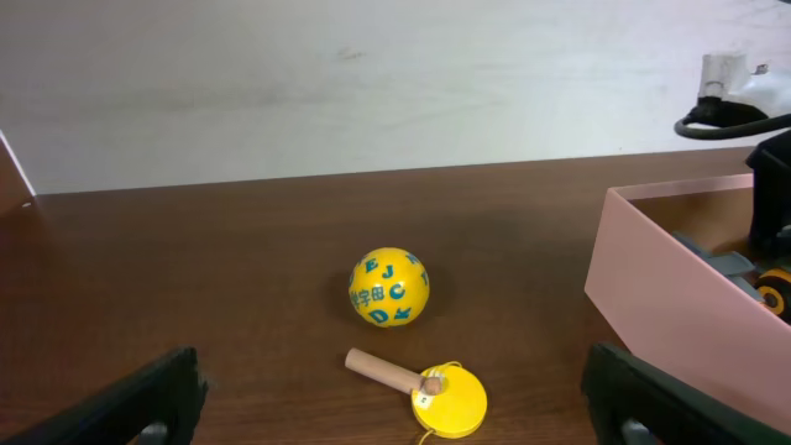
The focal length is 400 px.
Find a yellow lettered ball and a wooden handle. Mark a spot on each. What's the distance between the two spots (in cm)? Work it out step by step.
Yellow lettered ball: pixel (388, 282), depth ≈ 30.2 cm
Wooden handle: pixel (404, 381), depth ≈ 27.5 cm
Difference across the image ≈ 6.5 cm
Depth difference = 30.2 - 27.5 = 2.7 cm
Straight-line distance = sqrt(difference across the image^2 + depth difference^2) = sqrt(6.5^2 + 2.7^2) = 7.0 cm
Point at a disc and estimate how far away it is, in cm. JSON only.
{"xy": [449, 412], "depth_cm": 25.6}
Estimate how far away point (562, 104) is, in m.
0.592
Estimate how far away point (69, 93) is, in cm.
55.7
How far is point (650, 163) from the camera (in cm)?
59.8
